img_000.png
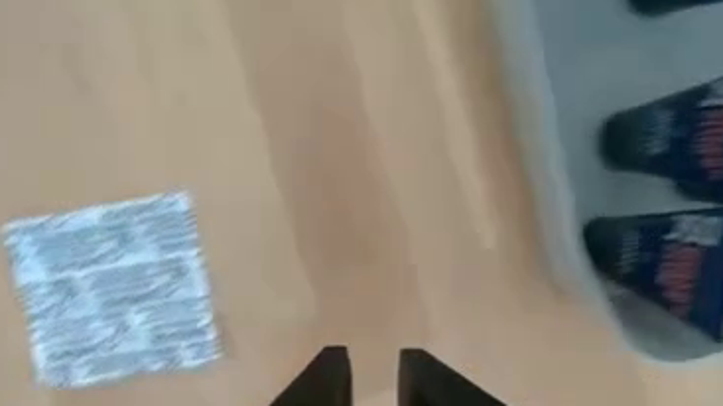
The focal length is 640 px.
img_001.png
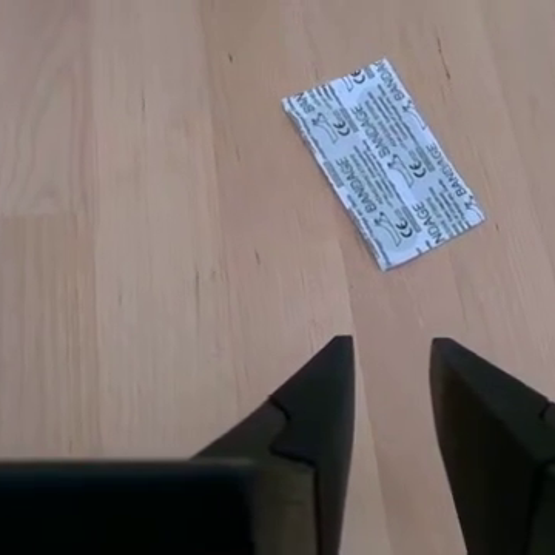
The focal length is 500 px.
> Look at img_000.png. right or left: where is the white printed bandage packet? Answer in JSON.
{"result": "left"}
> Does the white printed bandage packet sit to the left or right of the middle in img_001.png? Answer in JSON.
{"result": "right"}
